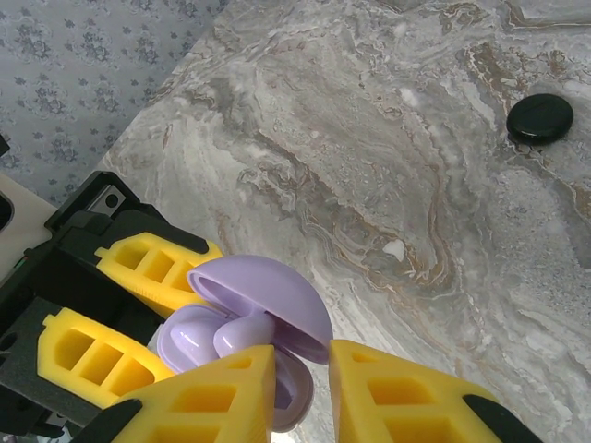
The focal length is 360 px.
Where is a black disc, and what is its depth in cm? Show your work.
Position in the image: (539, 117)
Opposite edges: (540, 93), (540, 145)
Size in the image = 145 - 93 = 52 px
Real size ~ 4.7 cm
Depth = focal length * real size / size in the image = 360 * 4.7 / 52 = 32.5 cm
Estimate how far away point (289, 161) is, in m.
0.435
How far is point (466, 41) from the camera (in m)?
0.394
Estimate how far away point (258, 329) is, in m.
0.096
